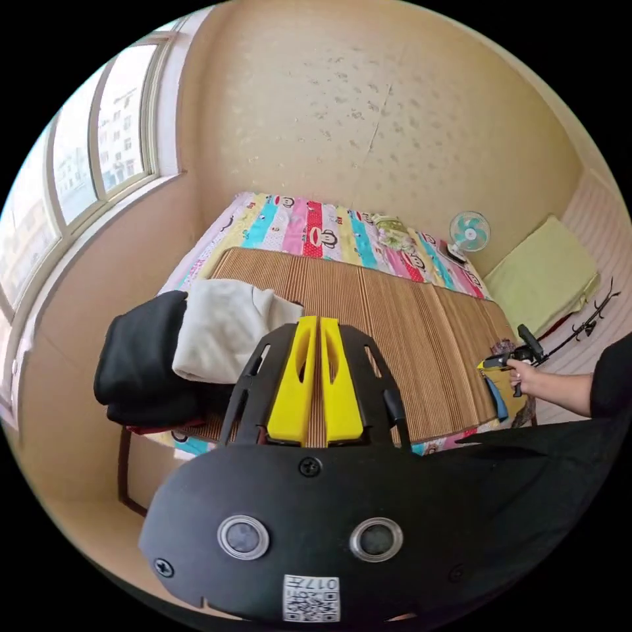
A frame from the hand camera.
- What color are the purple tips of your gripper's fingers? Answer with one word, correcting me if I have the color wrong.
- Yellow
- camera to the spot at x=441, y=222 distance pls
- around 1432 millimeters
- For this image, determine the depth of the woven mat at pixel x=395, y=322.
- around 802 millimeters
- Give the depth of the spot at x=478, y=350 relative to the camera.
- around 810 millimeters
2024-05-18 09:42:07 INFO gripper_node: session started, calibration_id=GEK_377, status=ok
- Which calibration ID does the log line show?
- The log line shows the calibration ID GEK_377.
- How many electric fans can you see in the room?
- Just one fan.
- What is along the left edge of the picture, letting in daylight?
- It is a large window with several panes.
